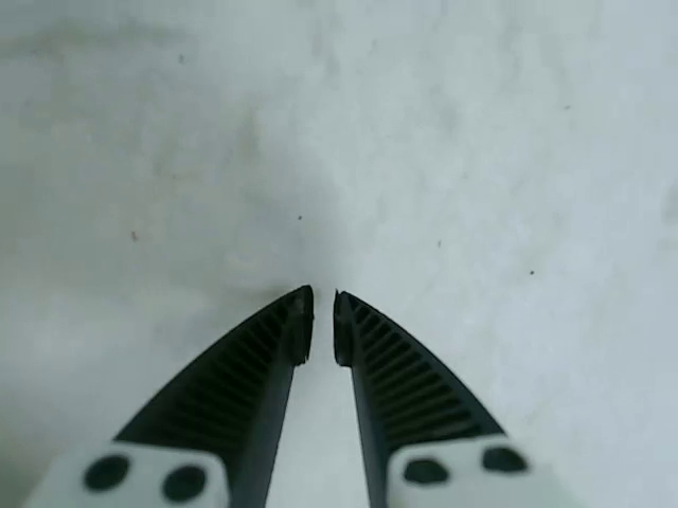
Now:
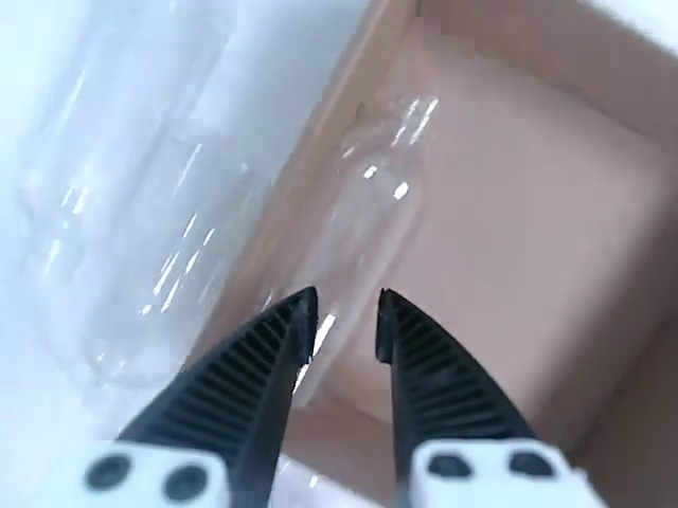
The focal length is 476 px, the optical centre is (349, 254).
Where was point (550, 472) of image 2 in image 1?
on the gripper
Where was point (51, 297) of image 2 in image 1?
out of view
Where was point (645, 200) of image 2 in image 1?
out of view
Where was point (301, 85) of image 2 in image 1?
out of view
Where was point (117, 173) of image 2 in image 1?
out of view
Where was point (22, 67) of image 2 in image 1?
out of view
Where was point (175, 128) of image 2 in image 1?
out of view
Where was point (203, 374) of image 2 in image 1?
on the gripper
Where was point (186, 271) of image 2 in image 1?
out of view
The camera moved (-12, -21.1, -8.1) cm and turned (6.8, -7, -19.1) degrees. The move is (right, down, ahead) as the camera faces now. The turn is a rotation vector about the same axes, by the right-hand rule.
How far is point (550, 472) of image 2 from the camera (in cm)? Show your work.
Match in image 1: it moves with the camera, so can't triangulate
Depth ≈ 7.5 cm
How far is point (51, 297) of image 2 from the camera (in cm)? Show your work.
Match in image 1: out of view, so can't triangulate
Depth ≈ 19.6 cm
